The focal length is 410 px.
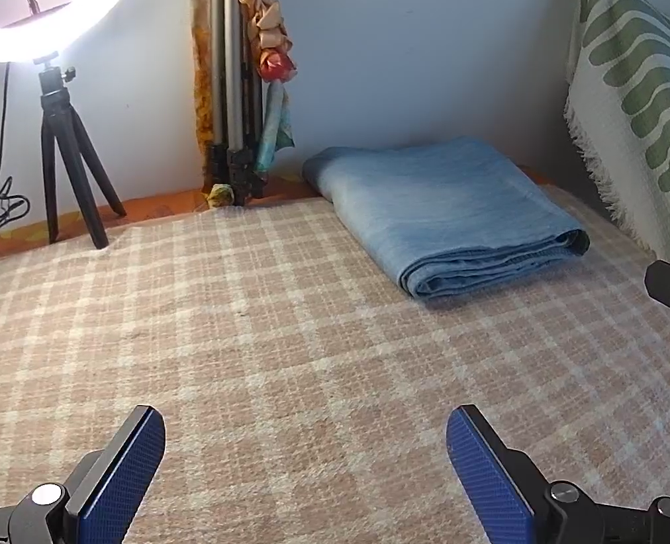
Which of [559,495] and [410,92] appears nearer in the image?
[559,495]

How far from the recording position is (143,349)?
0.872ft

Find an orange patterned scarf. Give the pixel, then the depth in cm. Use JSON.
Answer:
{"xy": [267, 20], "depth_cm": 32.0}

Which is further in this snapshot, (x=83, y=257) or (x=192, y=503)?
(x=83, y=257)

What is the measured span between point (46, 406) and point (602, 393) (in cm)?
40.2

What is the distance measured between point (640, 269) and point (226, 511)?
47.8cm

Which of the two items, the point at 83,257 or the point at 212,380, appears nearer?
the point at 212,380

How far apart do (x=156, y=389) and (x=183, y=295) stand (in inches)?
3.52

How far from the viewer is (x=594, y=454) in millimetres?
207

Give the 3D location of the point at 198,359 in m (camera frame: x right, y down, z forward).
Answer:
(-0.093, 0.058, 0.262)

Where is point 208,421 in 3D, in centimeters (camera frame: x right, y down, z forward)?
(-7.6, 9.0, 22.7)

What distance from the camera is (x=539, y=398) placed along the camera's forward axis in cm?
24.4

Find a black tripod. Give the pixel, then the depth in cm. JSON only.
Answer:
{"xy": [55, 100], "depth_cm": 28.4}

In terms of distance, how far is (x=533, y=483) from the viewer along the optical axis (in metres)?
0.072

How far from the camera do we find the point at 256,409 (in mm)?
235

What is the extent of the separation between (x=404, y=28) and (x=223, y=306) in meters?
0.392

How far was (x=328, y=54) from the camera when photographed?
0.424 metres

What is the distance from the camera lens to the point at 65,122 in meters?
0.296

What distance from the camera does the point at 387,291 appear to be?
32.0 centimetres
